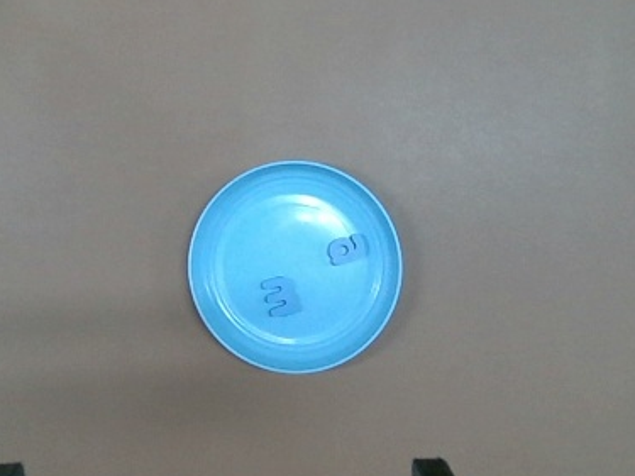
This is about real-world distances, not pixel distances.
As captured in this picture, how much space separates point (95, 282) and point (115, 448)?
6.60 inches

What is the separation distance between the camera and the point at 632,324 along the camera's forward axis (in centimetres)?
62.4

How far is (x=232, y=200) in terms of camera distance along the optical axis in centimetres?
61.2

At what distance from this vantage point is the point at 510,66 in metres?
0.616

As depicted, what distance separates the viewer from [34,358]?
0.639 meters

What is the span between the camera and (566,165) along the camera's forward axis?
619 millimetres

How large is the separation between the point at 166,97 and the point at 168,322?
219 millimetres

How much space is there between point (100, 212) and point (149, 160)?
7.2 cm

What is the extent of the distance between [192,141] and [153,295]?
0.155m

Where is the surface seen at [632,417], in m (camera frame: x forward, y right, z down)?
(0.628, 0.289, 0.166)

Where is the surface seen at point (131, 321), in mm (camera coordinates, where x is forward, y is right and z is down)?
(635, -184, 82)

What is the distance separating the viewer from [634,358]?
626mm

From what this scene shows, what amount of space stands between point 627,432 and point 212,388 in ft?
1.280

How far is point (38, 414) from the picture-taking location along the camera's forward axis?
64.2 cm

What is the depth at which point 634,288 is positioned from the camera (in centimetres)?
62.3

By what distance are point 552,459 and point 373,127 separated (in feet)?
1.160

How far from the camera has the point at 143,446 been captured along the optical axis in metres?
0.641

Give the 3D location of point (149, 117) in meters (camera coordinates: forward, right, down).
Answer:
(0.625, -0.164, -0.117)
